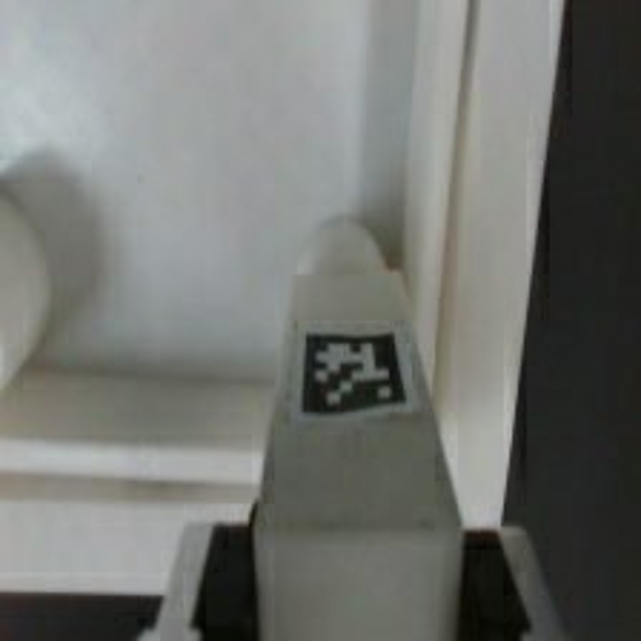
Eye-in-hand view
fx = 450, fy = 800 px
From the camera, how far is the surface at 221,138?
5.6 inches
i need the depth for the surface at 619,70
5.6 inches
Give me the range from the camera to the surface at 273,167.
5.7 inches
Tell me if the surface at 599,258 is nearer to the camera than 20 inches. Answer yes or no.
Yes
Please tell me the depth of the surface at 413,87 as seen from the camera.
5.5 inches
